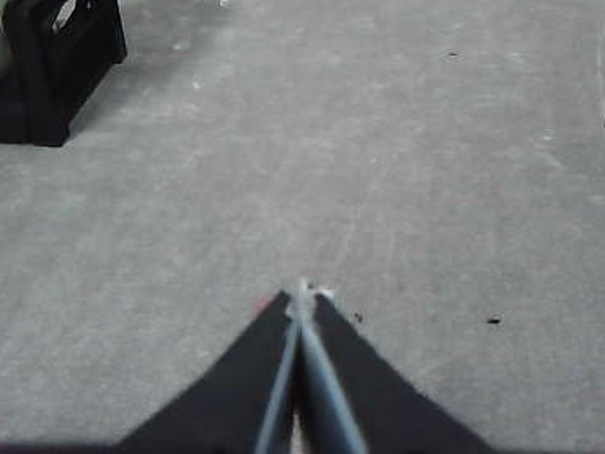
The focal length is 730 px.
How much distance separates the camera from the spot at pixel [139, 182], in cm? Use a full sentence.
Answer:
From where the picture was taken, the spot at pixel [139, 182] is about 37.2 cm away.
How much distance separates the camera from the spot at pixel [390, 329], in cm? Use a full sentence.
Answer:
From where the picture was taken, the spot at pixel [390, 329] is about 28.9 cm away.
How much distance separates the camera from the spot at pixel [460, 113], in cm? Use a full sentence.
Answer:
From where the picture was taken, the spot at pixel [460, 113] is about 41.5 cm away.
